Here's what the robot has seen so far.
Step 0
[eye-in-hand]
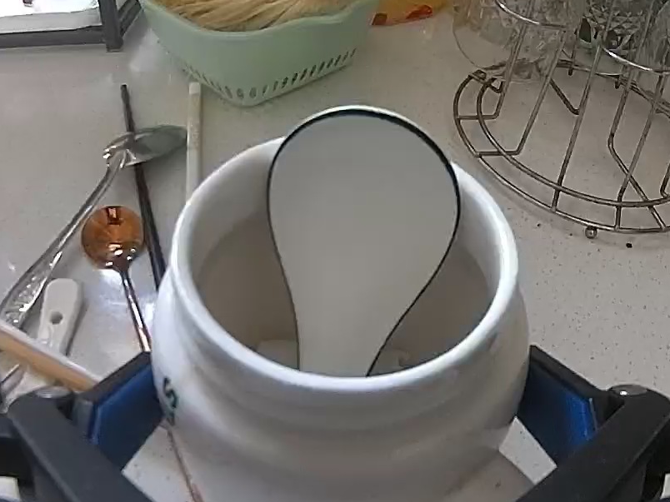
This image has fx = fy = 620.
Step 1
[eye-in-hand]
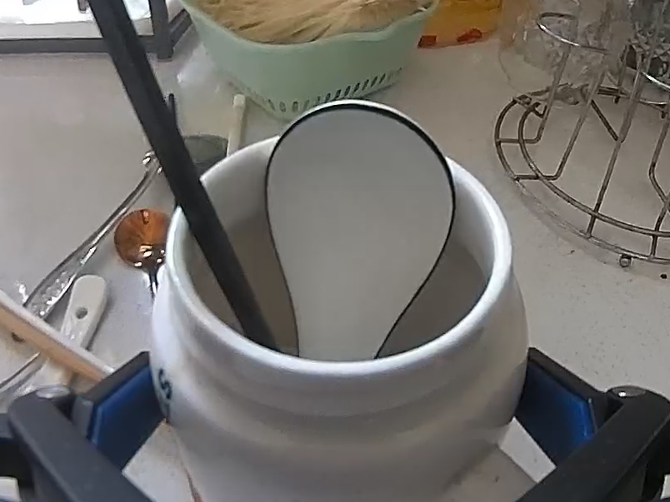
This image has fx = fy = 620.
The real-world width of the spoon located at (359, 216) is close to 3.7 centimetres.
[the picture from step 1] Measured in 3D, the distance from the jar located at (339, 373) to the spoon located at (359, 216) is 4.2 centimetres.
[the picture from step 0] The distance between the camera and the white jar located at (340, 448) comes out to 9.1 centimetres.
